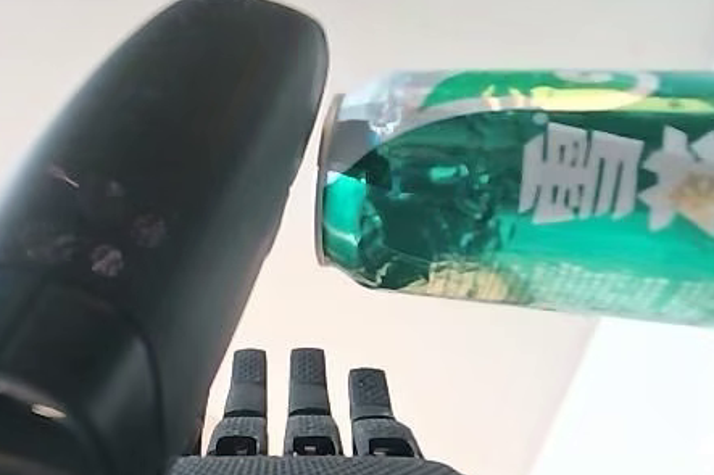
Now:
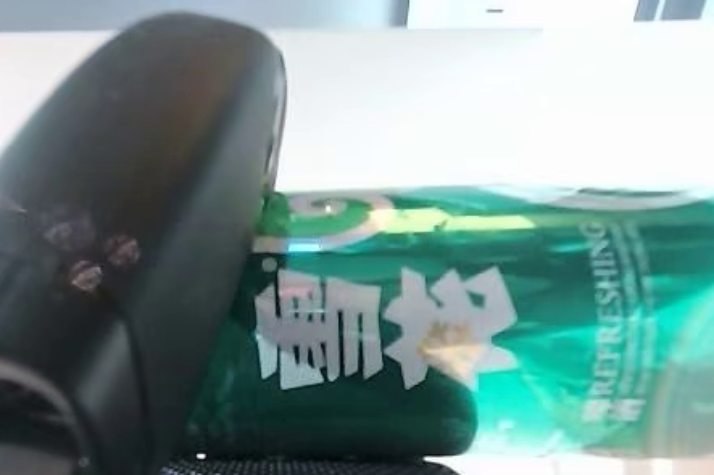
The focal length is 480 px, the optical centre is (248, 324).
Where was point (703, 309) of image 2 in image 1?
out of view
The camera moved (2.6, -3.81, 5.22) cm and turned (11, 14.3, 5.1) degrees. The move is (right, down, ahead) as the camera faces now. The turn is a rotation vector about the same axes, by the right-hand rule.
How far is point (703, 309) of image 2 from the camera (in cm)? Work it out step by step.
Same point in image 1: out of view, so can't triangulate
Estimated depth ≈ 7.2 cm
